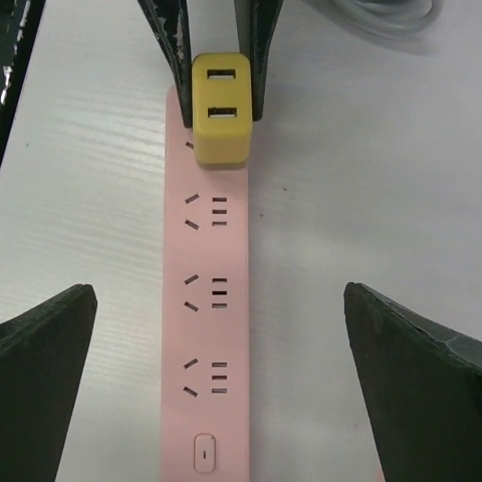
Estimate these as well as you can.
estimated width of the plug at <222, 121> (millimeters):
25
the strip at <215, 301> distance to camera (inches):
8.7
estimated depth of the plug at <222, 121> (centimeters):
18.5
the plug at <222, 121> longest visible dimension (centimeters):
5.1
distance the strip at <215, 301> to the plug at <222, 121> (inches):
3.5
